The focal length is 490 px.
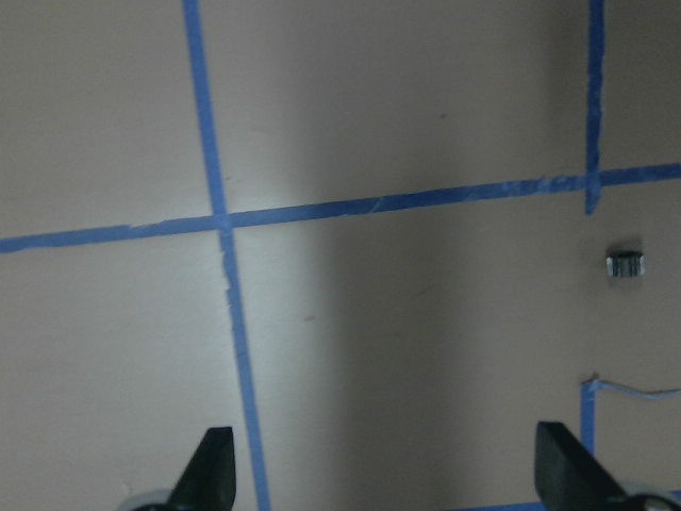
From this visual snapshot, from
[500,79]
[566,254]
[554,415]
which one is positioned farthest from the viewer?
[554,415]

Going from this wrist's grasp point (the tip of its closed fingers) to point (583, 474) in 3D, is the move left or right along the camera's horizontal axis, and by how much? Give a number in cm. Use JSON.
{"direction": "right", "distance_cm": 4.4}

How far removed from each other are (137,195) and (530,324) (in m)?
0.28

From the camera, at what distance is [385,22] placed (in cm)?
30.3

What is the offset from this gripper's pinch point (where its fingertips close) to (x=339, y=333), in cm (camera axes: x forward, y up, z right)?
(18.8, 0.4, -1.5)

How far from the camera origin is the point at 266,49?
30.9 cm

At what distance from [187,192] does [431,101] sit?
170 mm

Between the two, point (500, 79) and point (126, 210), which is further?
point (126, 210)

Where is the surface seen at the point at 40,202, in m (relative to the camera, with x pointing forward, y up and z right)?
(0.335, 0.037, -0.206)

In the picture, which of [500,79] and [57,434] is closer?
[500,79]

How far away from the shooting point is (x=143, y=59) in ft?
1.03

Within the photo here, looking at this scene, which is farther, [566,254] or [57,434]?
[57,434]

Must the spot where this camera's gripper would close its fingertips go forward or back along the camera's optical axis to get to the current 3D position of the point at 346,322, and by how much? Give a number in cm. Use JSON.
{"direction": "forward", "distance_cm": 18.6}

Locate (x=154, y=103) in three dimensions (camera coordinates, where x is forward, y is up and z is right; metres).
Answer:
(0.318, 0.099, -0.122)

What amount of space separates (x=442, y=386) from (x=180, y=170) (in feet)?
0.77

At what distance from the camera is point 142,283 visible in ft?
1.13

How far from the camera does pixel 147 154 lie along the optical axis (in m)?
0.33

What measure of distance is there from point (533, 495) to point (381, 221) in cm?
23.8

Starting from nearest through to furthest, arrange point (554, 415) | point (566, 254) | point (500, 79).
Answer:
1. point (500, 79)
2. point (566, 254)
3. point (554, 415)

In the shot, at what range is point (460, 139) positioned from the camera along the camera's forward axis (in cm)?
31.6

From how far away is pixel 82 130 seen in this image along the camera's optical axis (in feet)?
1.06

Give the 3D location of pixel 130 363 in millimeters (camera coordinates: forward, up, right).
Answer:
(359, -77, -155)

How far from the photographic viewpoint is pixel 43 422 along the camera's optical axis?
1.220ft

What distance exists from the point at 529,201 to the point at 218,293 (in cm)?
21.9

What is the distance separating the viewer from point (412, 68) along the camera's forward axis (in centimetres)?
30.8

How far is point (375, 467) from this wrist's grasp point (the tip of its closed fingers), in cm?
23.3

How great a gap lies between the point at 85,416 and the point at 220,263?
0.16m
